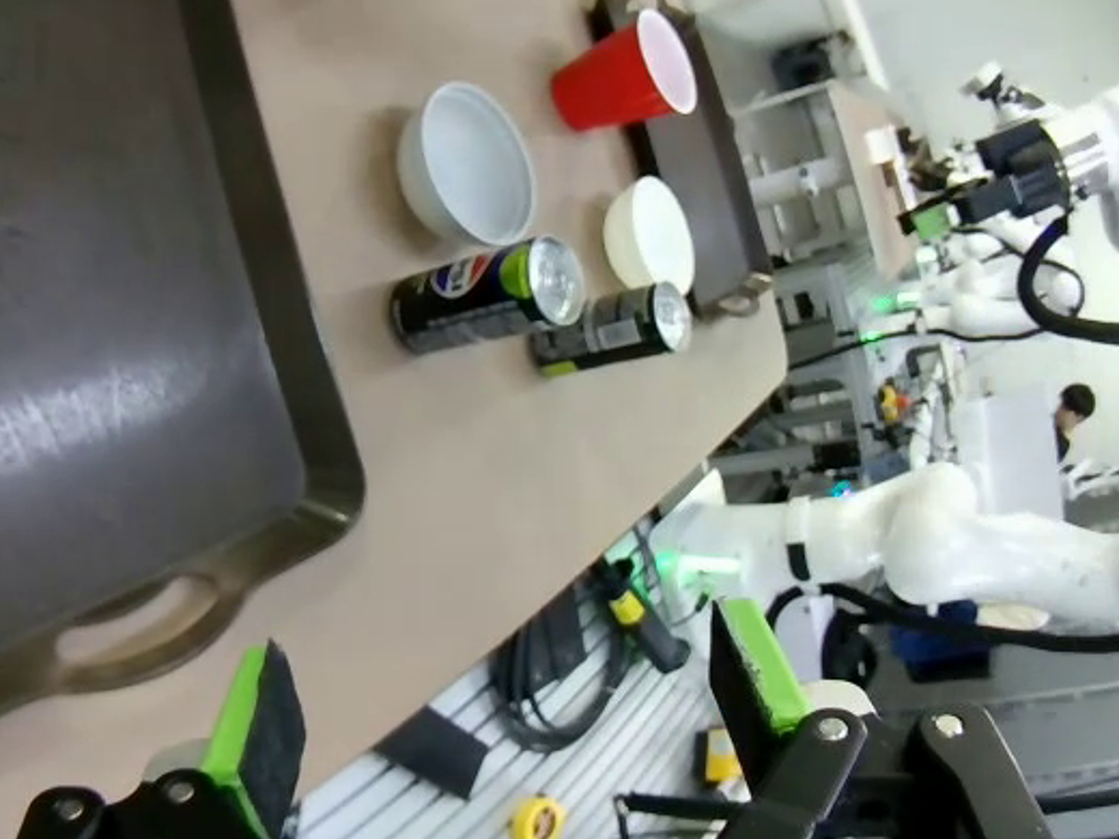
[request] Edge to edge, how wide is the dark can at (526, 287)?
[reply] 2.0 inches
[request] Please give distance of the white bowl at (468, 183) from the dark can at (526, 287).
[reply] 6.4 inches
